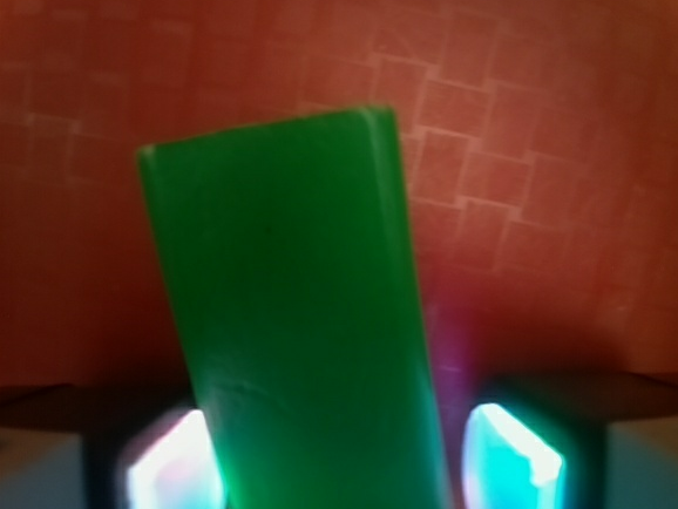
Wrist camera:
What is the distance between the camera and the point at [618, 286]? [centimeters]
The point at [618, 286] sits about 7.0 cm away.

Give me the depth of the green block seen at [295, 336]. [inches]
It's about 2.2 in away.

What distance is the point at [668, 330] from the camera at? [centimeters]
It's roughly 7.2 cm from the lens.

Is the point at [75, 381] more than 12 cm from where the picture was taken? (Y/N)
N

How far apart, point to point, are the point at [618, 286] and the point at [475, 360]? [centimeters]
I get 3.0 cm.

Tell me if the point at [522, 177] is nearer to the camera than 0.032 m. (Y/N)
N

